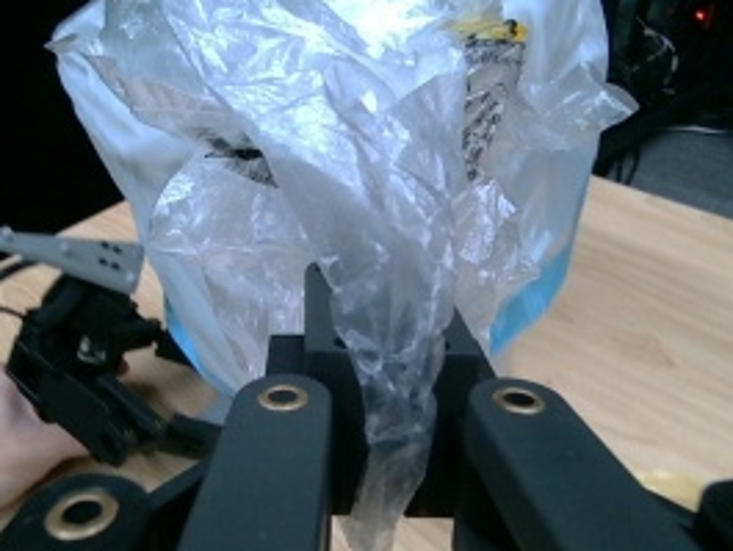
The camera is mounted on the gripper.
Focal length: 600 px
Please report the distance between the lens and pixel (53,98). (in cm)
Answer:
~114.9 centimeters.
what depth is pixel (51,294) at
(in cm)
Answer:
~30.5 centimeters.
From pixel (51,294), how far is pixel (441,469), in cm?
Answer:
~28.4 centimeters.
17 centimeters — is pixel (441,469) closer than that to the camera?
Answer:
Yes.
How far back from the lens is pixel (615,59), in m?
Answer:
~1.637 meters.
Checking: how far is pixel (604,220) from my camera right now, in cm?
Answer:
~51.3 centimeters.
